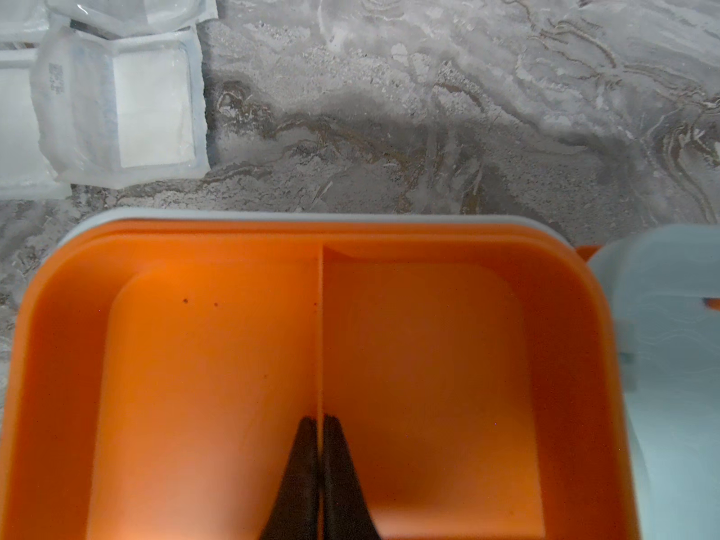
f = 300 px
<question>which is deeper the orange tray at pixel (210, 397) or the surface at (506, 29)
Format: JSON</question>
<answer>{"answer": "surface at (506, 29)"}</answer>
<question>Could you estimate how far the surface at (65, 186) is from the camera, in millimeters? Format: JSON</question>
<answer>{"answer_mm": 182}</answer>
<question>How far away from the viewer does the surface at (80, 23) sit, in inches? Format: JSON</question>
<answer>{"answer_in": 7.2}</answer>
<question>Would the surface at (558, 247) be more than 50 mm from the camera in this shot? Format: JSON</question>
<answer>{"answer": true}</answer>
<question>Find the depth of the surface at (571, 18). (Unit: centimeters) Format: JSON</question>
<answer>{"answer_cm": 24.7}</answer>
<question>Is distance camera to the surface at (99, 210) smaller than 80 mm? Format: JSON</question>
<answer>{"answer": false}</answer>
